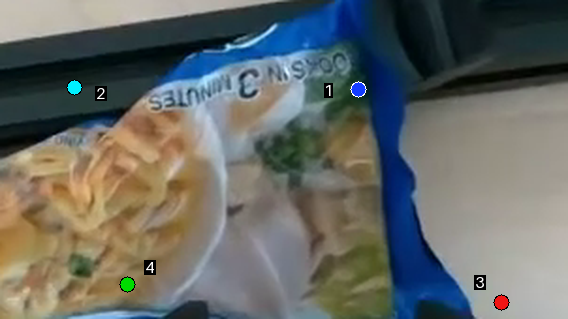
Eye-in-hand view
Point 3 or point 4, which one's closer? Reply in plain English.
Looking at point 4 and point 3, the camera sits closer to point 4.
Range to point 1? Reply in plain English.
The depth of point 1 is 10.5 centimeters.
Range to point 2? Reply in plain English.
From the viewpoint of this photo, point 2 is 13.0 centimeters away.
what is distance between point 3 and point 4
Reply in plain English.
The distance of point 3 from point 4 is about 8.0 centimeters.
